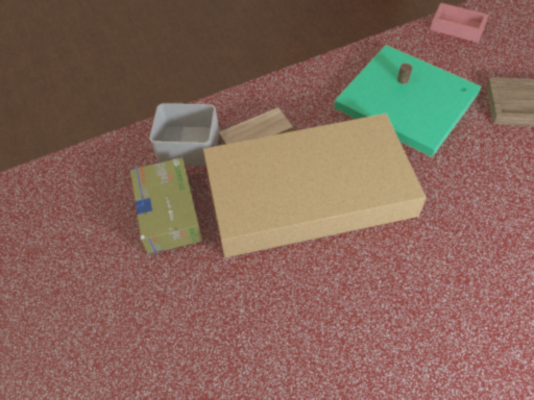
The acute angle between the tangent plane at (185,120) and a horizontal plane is 90°.
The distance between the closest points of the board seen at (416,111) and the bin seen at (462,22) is 0.089 metres.
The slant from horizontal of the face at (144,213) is 0°.
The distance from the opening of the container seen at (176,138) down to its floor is 0.044 metres.
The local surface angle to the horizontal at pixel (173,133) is 0°.
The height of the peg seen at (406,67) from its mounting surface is 0.024 metres.
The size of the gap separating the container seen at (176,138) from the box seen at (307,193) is 0.005 metres.
